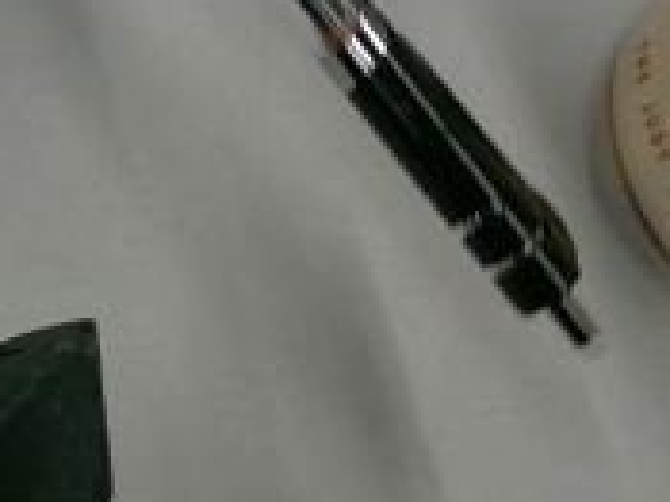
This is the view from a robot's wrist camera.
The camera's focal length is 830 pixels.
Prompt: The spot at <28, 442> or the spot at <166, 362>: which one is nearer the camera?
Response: It looks like the spot at <28, 442> is nearer.

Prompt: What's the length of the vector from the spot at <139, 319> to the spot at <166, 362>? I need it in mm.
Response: Estimated: 9 millimeters.

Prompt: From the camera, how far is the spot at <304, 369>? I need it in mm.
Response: About 156 millimeters from the camera.

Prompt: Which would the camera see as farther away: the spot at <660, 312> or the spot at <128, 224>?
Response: It would be the spot at <660, 312>.

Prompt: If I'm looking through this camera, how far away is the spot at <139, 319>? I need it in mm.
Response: Approximately 149 millimeters.

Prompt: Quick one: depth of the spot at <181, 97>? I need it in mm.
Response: Its depth is about 169 millimeters.

